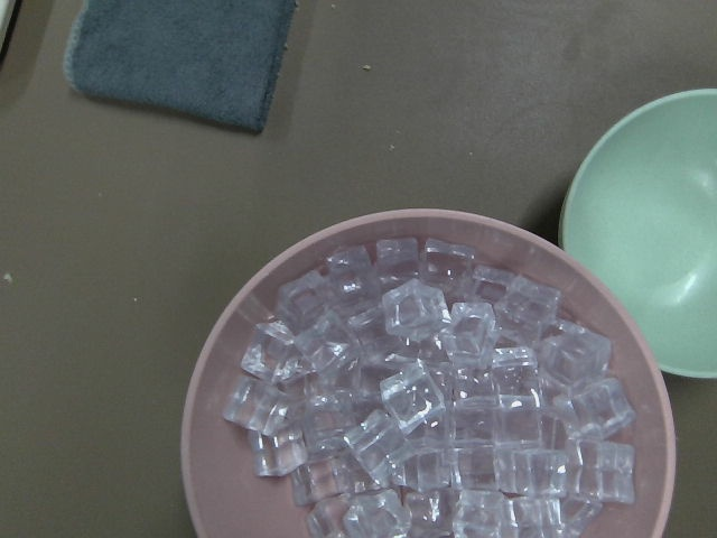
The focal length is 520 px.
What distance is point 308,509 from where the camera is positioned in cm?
27.1

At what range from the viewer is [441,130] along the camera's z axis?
30.5 centimetres

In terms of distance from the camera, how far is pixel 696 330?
26.7cm

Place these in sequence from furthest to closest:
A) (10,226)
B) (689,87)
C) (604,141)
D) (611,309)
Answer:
(10,226) → (689,87) → (604,141) → (611,309)

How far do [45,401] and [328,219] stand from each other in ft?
0.696

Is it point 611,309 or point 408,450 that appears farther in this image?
point 408,450

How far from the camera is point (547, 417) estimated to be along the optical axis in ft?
0.792

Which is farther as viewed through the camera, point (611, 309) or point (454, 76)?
point (454, 76)

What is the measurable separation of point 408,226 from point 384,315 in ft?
0.161

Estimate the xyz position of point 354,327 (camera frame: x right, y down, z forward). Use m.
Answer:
(-0.003, 0.029, 0.250)

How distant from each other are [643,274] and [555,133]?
0.094 meters

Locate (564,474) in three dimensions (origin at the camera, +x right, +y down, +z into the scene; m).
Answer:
(0.094, 0.096, 0.239)

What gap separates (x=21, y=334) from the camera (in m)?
0.325

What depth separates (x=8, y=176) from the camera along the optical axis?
325 mm

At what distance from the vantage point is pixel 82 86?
309mm

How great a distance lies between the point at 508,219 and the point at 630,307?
0.081 metres

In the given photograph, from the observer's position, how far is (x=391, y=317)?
0.817ft

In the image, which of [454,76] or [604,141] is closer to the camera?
[604,141]

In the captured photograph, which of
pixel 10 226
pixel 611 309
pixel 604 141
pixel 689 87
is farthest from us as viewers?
pixel 10 226

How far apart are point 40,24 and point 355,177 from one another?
0.221 meters

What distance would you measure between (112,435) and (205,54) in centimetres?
23.9

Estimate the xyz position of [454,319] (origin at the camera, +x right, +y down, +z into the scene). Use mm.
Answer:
(45, 25, 249)

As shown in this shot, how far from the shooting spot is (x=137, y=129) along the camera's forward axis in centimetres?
31.8
